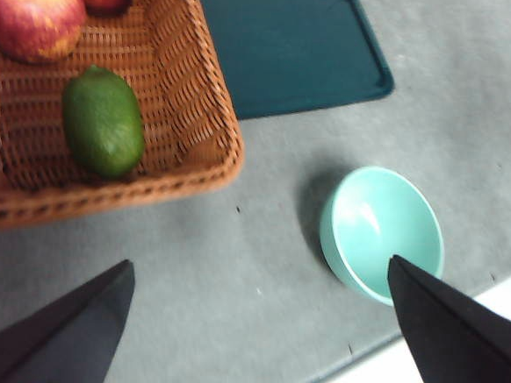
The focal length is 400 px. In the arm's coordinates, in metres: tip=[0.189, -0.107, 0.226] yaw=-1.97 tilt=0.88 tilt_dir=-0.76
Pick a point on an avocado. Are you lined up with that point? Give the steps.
Avocado: at (104, 120)
Where the gripper would land, going straight down: (156, 324)
Offset right in the image ≈ -0.059 m
Offset up in the image ≈ 0.121 m
Image right, in the arm's axes = (cos(yaw), sin(yaw)) = (cos(-1.97), sin(-1.97)) = (-0.389, -0.921)
Image up, in the arm's axes = (-sin(yaw), cos(yaw)) = (0.921, -0.389)
Move = offset right * image right + offset up * image up = -0.059 * (-0.389, -0.921) + 0.121 * (0.921, -0.389) = (0.134, 0.007) m
Target = tip + move = (0.189, -0.107) + (0.134, 0.007) = (0.323, -0.100) m
Distance to move = sqrt(0.134^2 + 0.007^2) = 0.134 m
Lined up (within 0.02 m)? 0.134 >= 0.02, so no
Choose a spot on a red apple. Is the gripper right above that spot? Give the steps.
Red apple: at (28, 8)
Where the gripper would land, going straight down: (156, 324)
Offset right in the image ≈ -0.116 m
Offset up in the image ≈ 0.184 m
Image right, in the arm's axes = (cos(yaw), sin(yaw)) = (cos(-1.97), sin(-1.97)) = (-0.389, -0.921)
Image up, in the arm's axes = (-sin(yaw), cos(yaw)) = (0.921, -0.389)
Move = offset right * image right + offset up * image up = -0.116 * (-0.389, -0.921) + 0.184 * (0.921, -0.389) = (0.215, 0.035) m
Target = tip + move = (0.189, -0.107) + (0.215, 0.035) = (0.404, -0.072) m
Distance to move = sqrt(0.215^2 + 0.035^2) = 0.218 m
Lined up (within 0.02 m)? 0.218 >= 0.02, so no
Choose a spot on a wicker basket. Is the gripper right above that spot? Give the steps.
Wicker basket: at (198, 94)
Where the gripper would land, going straight down: (156, 324)
Offset right in the image ≈ 0.006 m
Offset up in the image ≈ 0.173 m
Image right, in the arm's axes = (cos(yaw), sin(yaw)) = (cos(-1.97), sin(-1.97)) = (-0.389, -0.921)
Image up, in the arm's axes = (-sin(yaw), cos(yaw)) = (0.921, -0.389)
Move = offset right * image right + offset up * image up = 0.006 * (-0.389, -0.921) + 0.173 * (0.921, -0.389) = (0.157, -0.073) m
Target = tip + move = (0.189, -0.107) + (0.157, -0.073) = (0.346, -0.180) m
Distance to move = sqrt(0.157^2 + (-0.073)^2) = 0.173 m
Lined up (within 0.02 m)? 0.173 >= 0.02, so no
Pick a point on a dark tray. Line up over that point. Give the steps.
Dark tray: at (286, 45)
Where the gripper would land, going straight down: (156, 324)
Offset right in the image ≈ 0.109 m
Offset up in the image ≈ 0.295 m
Image right, in the arm's axes = (cos(yaw), sin(yaw)) = (cos(-1.97), sin(-1.97)) = (-0.389, -0.921)
Image up, in the arm's axes = (-sin(yaw), cos(yaw)) = (0.921, -0.389)
Move = offset right * image right + offset up * image up = 0.109 * (-0.389, -0.921) + 0.295 * (0.921, -0.389) = (0.229, -0.215) m
Target = tip + move = (0.189, -0.107) + (0.229, -0.215) = (0.418, -0.322) m
Distance to move = sqrt(0.229^2 + (-0.215)^2) = 0.314 m
Lined up before the move (within 0.02 m)? 0.314 >= 0.02, so no
